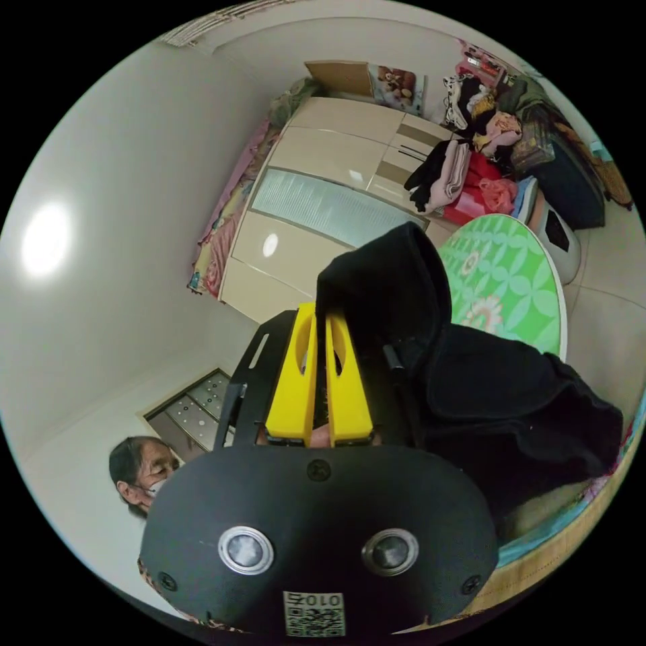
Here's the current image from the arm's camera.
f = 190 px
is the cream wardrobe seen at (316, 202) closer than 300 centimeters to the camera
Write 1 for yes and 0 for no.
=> 1
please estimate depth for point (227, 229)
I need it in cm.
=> 156.6
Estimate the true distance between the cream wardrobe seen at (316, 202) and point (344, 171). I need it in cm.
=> 34.3
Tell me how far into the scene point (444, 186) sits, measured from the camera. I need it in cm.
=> 70.5
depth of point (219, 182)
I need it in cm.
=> 142.5
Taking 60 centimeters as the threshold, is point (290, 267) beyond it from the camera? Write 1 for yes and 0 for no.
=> 1
